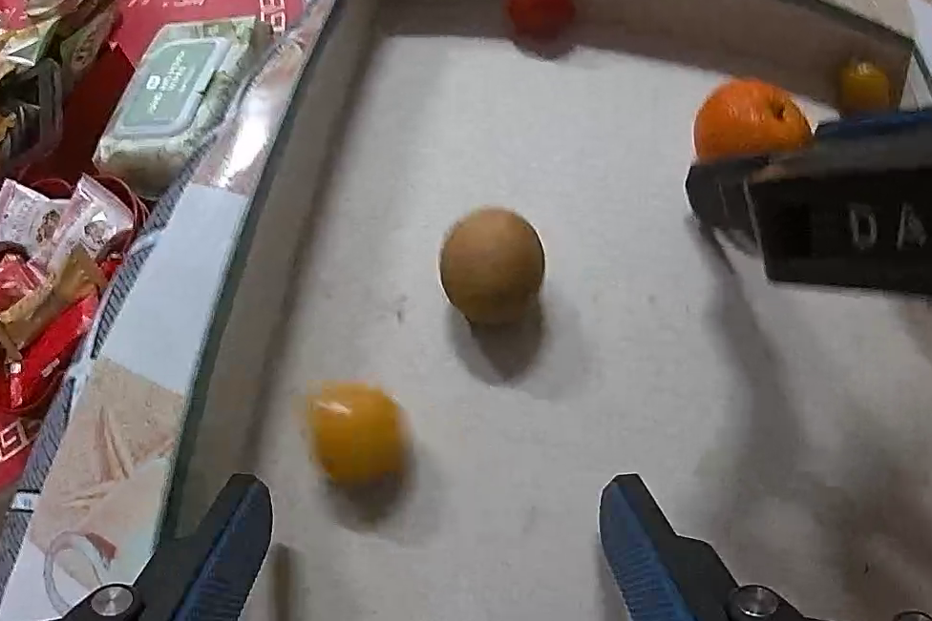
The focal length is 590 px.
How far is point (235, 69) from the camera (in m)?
0.368
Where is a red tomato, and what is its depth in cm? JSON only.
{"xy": [542, 10], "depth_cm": 17.2}
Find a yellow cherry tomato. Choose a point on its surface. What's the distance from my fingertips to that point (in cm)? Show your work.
Where the fingertips would meet: pixel (433, 482), depth ≈ 13.1 cm
Yellow cherry tomato: pixel (357, 424), depth ≈ 12.3 cm
Ahead = object depth - fingertip depth = 12.3 - 13.1 = -0.8 cm
Right of the fingertips ≈ -1.6 cm
Down from the fingertips ≈ -1.4 cm
Straight-line distance = √(ahead² + right² + down²) = √((-0.8)² + (-1.6)² + (-1.4)²) = 2.3 cm
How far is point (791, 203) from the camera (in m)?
0.075
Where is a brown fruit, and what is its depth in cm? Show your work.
Pixel: (489, 257)
Edges: (492, 208), (492, 323)
Apparent span = 323 - 208 = 115 px
Real span ≈ 2.6 cm
Distance from the camera = focal length · real span / apparent span = 590 · 2.6 / 115 = 13.3 cm
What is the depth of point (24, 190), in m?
0.344
